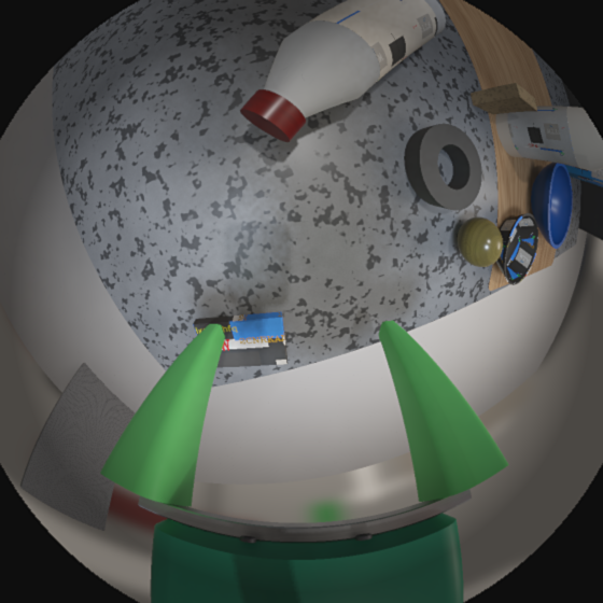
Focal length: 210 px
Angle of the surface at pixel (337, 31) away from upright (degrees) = 83
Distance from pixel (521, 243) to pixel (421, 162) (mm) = 179
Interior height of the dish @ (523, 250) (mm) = 21
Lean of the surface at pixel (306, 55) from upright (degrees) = 64
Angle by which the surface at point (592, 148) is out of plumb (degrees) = 25
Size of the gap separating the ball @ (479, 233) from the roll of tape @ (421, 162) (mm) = 12
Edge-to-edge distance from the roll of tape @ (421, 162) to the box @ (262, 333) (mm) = 132
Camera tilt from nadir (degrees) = 30
